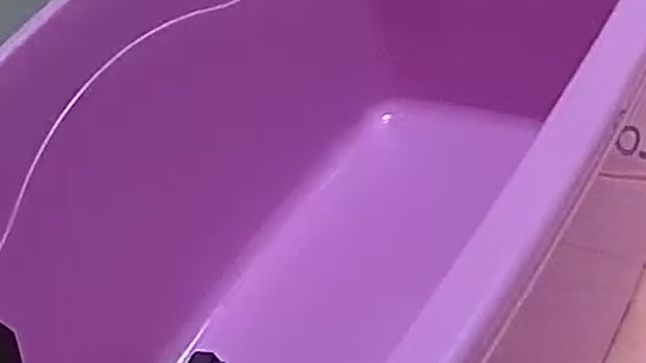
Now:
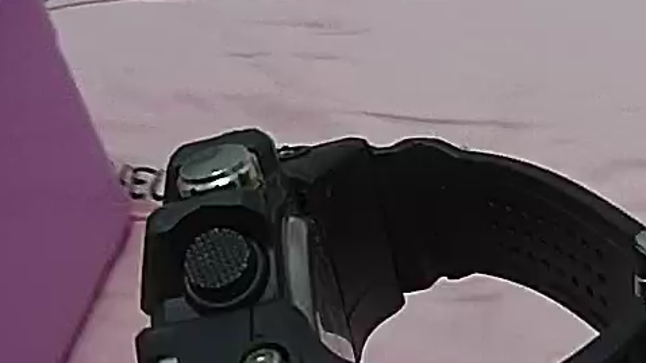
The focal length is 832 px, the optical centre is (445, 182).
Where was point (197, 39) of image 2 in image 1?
out of view
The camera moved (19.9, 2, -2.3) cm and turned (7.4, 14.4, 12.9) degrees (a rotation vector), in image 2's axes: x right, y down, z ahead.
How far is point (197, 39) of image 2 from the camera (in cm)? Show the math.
Same point in image 1: out of view, so can't triangulate
Depth by eye ≈ 59.8 cm
